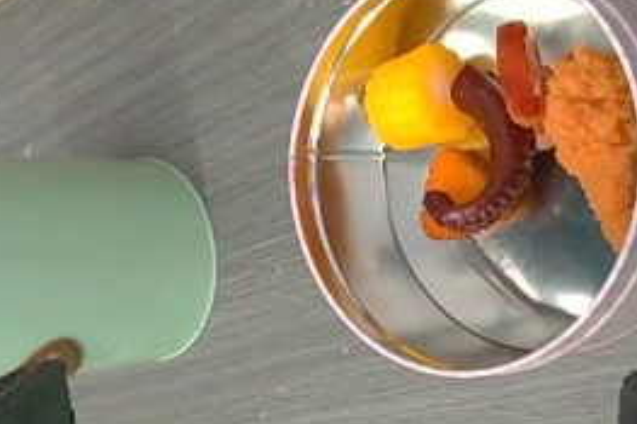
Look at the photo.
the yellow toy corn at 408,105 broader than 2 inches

No.

